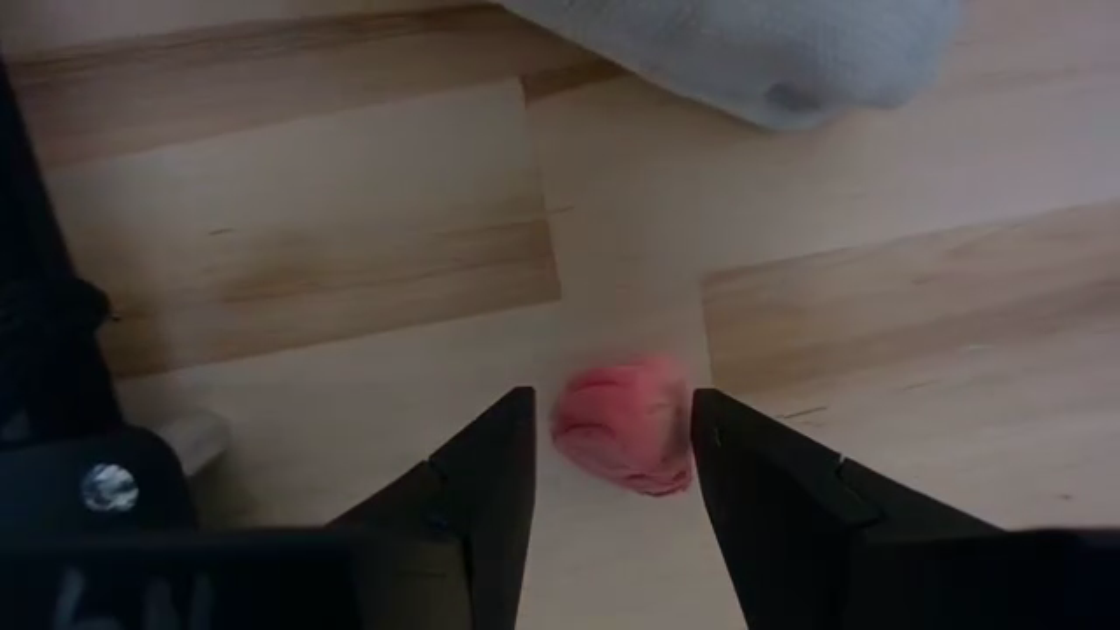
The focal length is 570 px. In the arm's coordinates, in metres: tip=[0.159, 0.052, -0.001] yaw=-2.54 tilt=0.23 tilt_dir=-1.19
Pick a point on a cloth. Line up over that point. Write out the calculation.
Cloth: at (620, 419)
Spot straight below the gripper: (616, 418)
Gap right in the picture ≈ 0.001 m
Gap up in the picture ≈ -0.001 m
Picture right, in the arm's axes = (cos(yaw), sin(yaw)) = (cos(-2.54), sin(-2.54)) = (-0.824, -0.566)
Picture up, in the arm's axes = (-sin(yaw), cos(yaw)) = (0.566, -0.824)
Move = gap right × picture right + gap up × picture up = 0.001 × (-0.824, -0.566) + (-0.001) × (0.566, -0.824) = (-0.001, 0.000) m
Target = tip + move = (0.159, 0.052) + (-0.001, 0.000) = (0.158, 0.052) m
Distance to move = √((-0.001)² + 0.000²) = 0.001 m
Lined up before moving (within 0.02 m)? 0.001 < 0.02, so yes
